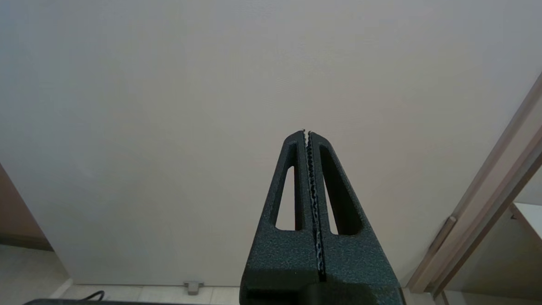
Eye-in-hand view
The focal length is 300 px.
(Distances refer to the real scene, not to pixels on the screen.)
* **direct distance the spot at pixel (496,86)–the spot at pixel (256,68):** 14.6 inches
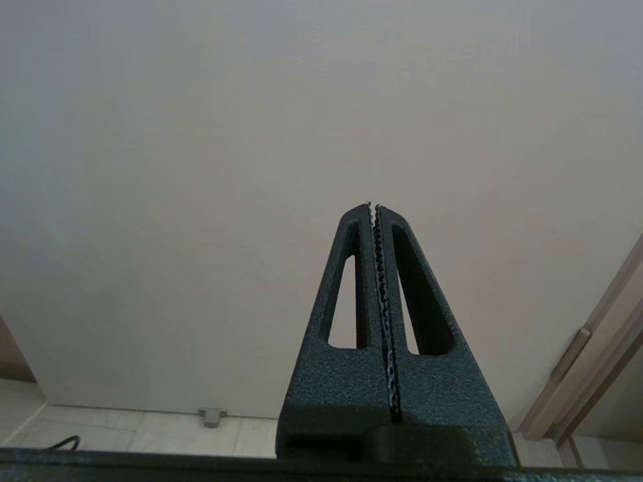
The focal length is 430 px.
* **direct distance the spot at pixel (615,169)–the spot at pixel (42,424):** 40.4 inches
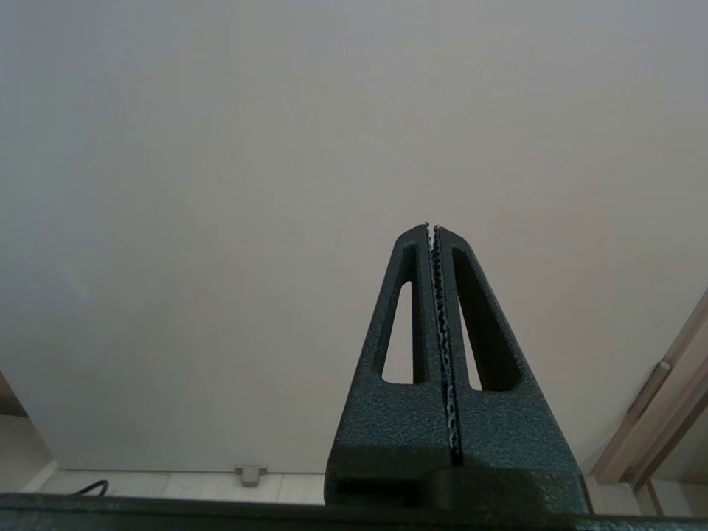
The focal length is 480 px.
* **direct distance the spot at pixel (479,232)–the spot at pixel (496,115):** 5.2 inches
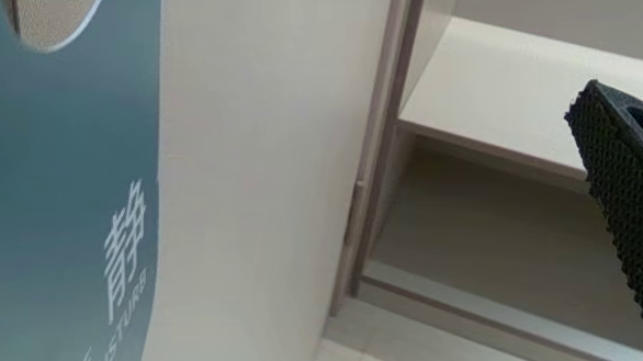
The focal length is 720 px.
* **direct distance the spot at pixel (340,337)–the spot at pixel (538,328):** 13.2 inches
